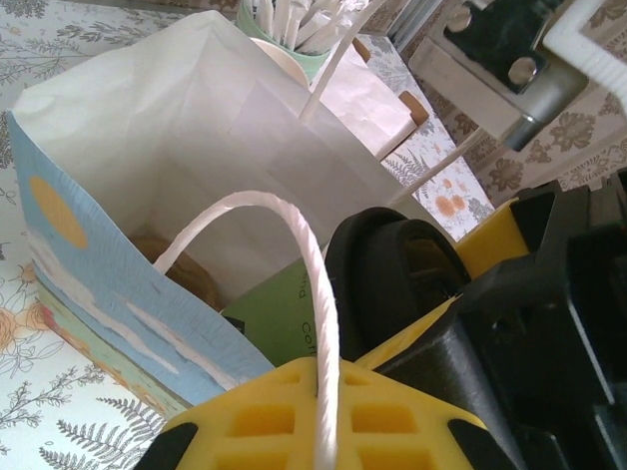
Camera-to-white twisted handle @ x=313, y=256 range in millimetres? 71 millimetres.
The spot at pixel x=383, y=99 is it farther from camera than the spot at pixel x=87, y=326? Yes.
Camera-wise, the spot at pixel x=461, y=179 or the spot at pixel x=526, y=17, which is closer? The spot at pixel x=526, y=17.
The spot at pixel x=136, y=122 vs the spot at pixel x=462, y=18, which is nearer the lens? The spot at pixel x=462, y=18.
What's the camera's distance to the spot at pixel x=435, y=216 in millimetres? 639 millimetres.
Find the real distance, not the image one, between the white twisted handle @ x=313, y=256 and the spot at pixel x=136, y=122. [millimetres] 159 millimetres.
